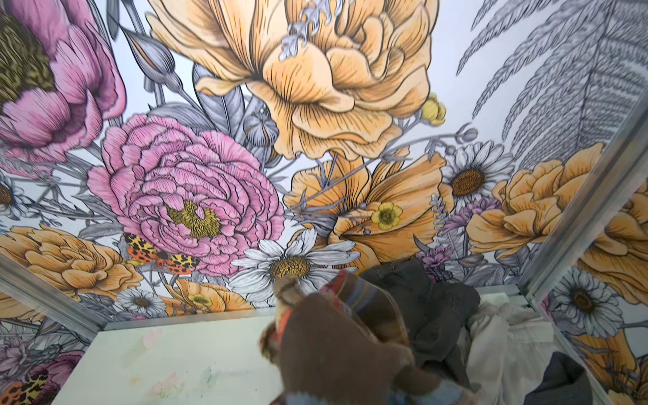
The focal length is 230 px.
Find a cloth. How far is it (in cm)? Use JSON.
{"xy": [511, 349], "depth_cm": 41.2}
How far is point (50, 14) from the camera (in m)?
0.263
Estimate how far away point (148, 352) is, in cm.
58.8
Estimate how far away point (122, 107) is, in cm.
32.3
